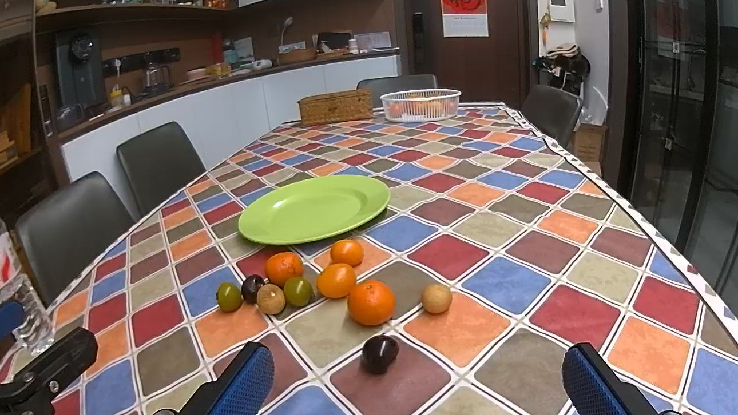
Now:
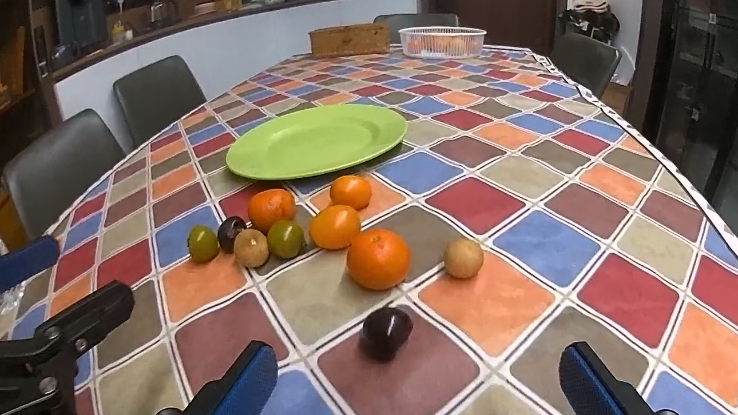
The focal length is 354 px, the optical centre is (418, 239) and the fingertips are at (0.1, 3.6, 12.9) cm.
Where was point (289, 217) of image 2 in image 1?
[299, 274]
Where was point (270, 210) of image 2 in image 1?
[284, 269]
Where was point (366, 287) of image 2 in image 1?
[363, 324]
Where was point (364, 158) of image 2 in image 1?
[356, 223]
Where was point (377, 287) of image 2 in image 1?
[371, 323]
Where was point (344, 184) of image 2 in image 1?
[341, 247]
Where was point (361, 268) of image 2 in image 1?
[358, 310]
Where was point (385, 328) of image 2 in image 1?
[378, 350]
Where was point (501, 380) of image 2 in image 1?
[467, 384]
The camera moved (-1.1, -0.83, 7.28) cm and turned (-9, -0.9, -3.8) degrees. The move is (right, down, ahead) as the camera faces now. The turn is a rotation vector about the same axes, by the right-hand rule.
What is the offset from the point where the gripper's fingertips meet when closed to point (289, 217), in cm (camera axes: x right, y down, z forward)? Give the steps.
In image 1: (299, 274)
Lens distortion: too large to triangulate
Depth: about 27.0 cm
Right of the camera: about -10.4 cm
Down from the camera: about -1.8 cm
From the fingertips = (right, down, depth) - fingertips = (-10.4, -1.8, 27.0) - (0.1, 3.6, 12.9) = (-10.5, -5.4, 14.1) cm
Between the fingers? no
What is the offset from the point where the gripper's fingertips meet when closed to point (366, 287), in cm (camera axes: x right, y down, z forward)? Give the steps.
In image 1: (363, 324)
Lens distortion: too large to triangulate
Depth: about 21.8 cm
Right of the camera = (x - centre x) * depth / focal length = (366 - 418) * 21.8 / 354 = -3.2 cm
Down from the camera = (y - centre y) * depth / focal length = (287 - 239) * 21.8 / 354 = 3.0 cm
From the fingertips = (right, down, depth) - fingertips = (-3.2, 3.0, 21.8) - (0.1, 3.6, 12.9) = (-3.3, -0.6, 8.9) cm
Between the fingers? no
